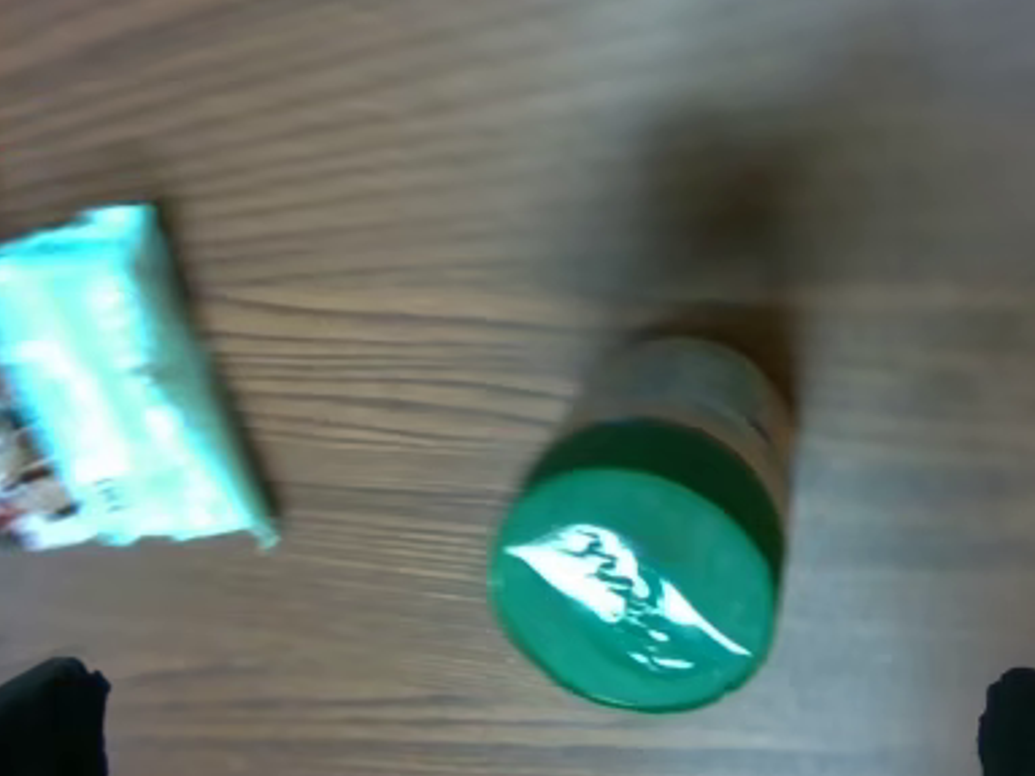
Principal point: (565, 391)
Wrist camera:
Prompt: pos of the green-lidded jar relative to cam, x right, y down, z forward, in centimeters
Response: 1.4, 3.4, 17.6

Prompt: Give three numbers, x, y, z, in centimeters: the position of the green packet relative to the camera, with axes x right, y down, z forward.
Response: -15.1, -1.3, 28.0

